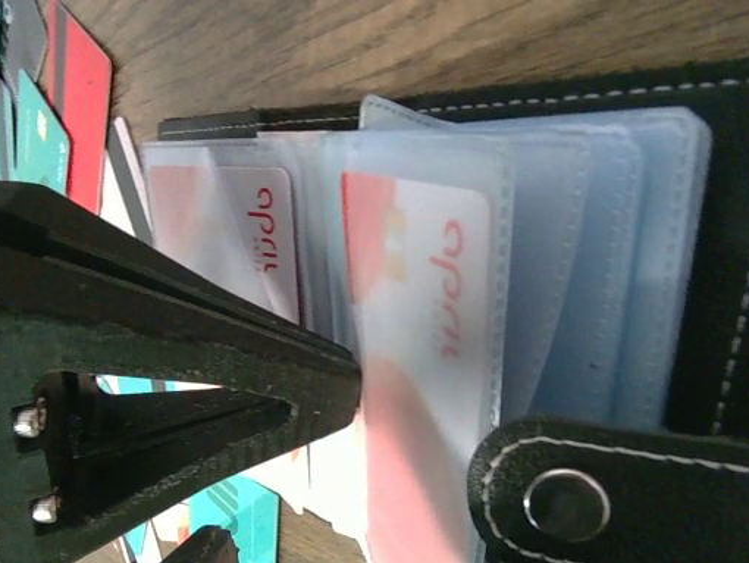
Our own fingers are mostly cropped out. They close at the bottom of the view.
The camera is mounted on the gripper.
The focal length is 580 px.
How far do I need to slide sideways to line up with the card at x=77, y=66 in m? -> 0.099 to the left
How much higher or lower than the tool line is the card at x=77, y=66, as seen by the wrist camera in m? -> 0.078 up
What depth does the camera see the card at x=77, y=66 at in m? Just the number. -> 0.204
